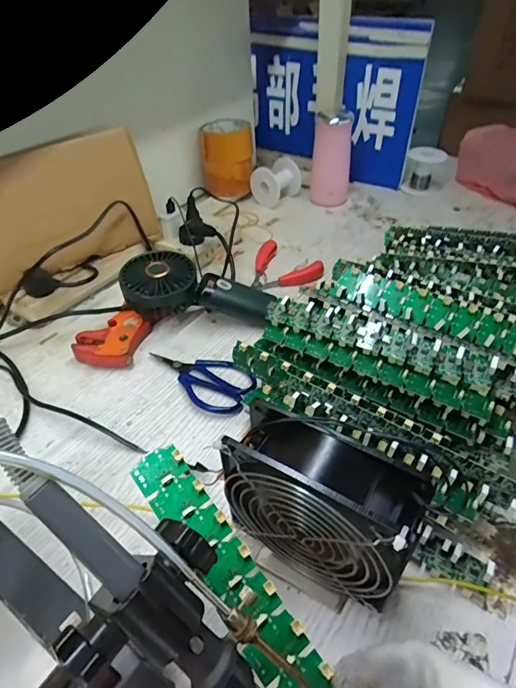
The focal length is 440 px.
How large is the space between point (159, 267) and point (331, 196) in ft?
1.218

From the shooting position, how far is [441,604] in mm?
307

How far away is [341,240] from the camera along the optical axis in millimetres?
662

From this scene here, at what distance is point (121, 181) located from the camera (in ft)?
1.846

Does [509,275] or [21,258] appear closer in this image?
[509,275]

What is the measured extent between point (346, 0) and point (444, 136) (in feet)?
3.521

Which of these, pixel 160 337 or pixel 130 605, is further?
pixel 160 337

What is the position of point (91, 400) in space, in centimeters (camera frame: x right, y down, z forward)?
(-17.1, 5.8, 45.5)

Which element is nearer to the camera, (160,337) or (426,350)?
(426,350)

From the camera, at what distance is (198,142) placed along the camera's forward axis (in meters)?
0.720

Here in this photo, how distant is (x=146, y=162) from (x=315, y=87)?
0.999 feet

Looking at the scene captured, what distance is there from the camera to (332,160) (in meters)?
0.709

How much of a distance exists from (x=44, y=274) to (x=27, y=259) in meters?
0.037

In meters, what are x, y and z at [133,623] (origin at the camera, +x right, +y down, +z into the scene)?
(-0.048, 0.107, 0.169)

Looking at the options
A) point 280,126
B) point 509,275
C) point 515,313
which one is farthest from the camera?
point 280,126

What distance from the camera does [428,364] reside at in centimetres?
36.1

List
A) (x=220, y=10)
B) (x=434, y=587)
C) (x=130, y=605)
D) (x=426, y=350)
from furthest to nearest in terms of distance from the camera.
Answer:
(x=220, y=10) > (x=426, y=350) > (x=434, y=587) > (x=130, y=605)

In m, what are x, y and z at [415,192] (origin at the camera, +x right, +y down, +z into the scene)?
(0.272, -0.261, 0.763)

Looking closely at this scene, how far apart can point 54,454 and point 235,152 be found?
0.538 metres

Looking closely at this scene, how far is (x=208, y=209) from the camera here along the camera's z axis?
27.10 inches

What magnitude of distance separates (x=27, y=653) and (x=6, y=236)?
0.445 meters

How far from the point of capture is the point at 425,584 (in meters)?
0.316

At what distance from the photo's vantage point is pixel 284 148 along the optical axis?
33.55 inches
